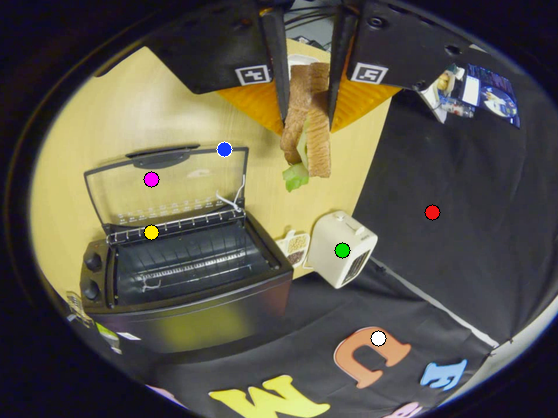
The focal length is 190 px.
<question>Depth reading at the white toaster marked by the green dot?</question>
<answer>Around 0.453 m.</answer>
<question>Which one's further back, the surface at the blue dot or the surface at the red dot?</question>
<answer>The surface at the red dot, I'd say.</answer>
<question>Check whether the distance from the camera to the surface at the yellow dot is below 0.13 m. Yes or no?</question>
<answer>no</answer>
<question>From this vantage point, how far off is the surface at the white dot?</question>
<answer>About 0.524 m.</answer>
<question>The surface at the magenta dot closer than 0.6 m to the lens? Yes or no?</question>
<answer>yes</answer>
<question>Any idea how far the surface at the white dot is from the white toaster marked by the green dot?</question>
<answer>My estimate is 0.547 m.</answer>
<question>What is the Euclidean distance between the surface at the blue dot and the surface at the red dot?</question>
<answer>Close to 0.790 m.</answer>
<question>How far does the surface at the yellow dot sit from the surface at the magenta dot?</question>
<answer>roughly 0.119 m</answer>
